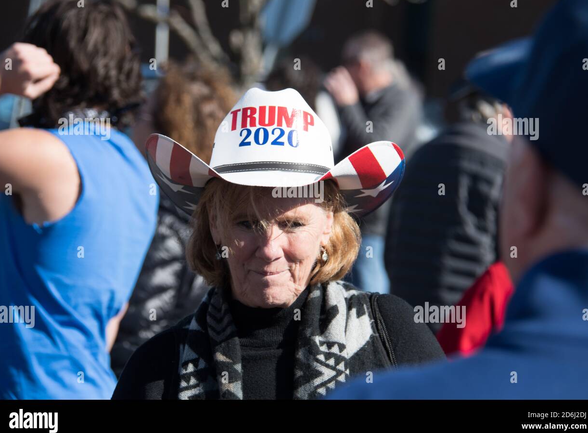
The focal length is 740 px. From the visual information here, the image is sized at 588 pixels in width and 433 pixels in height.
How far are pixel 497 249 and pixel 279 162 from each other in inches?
45.2

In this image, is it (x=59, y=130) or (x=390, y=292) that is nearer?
(x=59, y=130)

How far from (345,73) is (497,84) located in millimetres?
4417

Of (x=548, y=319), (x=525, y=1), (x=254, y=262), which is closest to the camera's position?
(x=548, y=319)

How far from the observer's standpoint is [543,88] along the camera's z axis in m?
0.84

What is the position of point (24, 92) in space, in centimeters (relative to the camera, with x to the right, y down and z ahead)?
(-88, -40, 241)

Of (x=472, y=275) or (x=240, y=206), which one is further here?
(x=472, y=275)

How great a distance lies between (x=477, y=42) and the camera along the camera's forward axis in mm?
12281

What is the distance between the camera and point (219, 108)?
11.2ft

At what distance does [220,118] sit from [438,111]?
8.54 meters

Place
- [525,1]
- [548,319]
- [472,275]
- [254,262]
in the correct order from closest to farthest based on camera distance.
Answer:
[548,319] < [254,262] < [472,275] < [525,1]

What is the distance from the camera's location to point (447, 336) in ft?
8.07

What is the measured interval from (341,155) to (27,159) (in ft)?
10.9

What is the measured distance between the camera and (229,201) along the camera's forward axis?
218cm

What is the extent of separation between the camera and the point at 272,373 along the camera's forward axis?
6.59 ft

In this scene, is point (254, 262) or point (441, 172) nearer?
point (254, 262)

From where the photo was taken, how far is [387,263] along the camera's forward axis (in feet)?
11.8

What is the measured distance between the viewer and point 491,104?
332 centimetres

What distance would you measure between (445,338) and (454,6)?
10.7 meters

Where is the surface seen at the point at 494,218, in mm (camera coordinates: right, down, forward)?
(832, 10, 3068)

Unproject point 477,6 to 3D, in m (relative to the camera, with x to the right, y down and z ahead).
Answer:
(3.04, -3.48, 12.23)

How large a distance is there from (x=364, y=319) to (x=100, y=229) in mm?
878

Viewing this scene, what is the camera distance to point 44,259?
2241 millimetres
